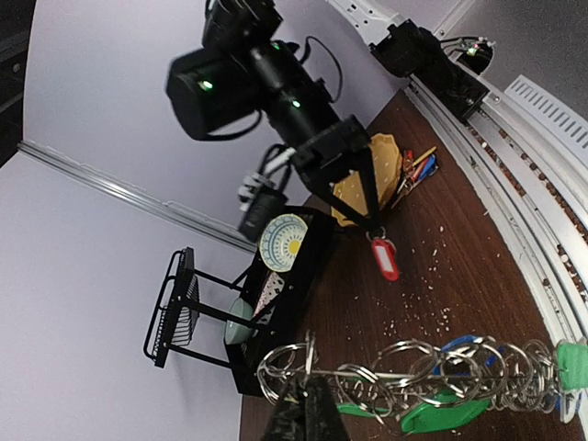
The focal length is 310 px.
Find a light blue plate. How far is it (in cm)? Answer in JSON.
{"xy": [280, 243], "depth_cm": 67.9}
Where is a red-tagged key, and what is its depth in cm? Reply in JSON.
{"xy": [384, 250], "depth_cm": 29.5}
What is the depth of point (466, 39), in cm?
44.2
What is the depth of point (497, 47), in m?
0.37
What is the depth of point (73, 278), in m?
0.65
